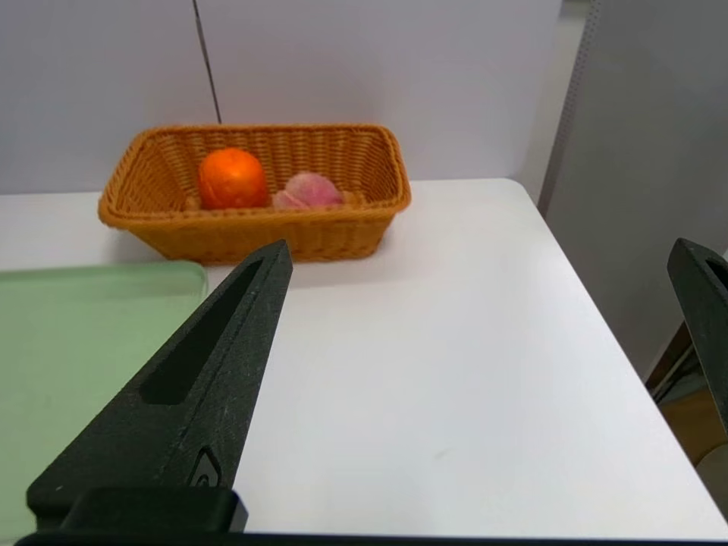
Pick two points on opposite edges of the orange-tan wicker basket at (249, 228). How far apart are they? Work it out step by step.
Physical size ≈ 28.7 cm
Edges: (101, 196), (410, 193)
Size in pixels = sqrt((410 - 101)^2 + (196 - 193)^2) = 309 px
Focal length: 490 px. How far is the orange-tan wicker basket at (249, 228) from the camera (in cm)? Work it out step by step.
Depth = focal length * physical size / size in pixels = 490 * 28.7 / 309 = 45.5 cm
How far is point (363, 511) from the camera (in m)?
0.348
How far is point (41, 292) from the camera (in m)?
0.466
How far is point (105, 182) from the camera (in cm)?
60.7
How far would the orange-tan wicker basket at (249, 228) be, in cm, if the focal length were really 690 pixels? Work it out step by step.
Depth = focal length * physical size / size in pixels = 690 * 28.7 / 309 = 64.1 cm
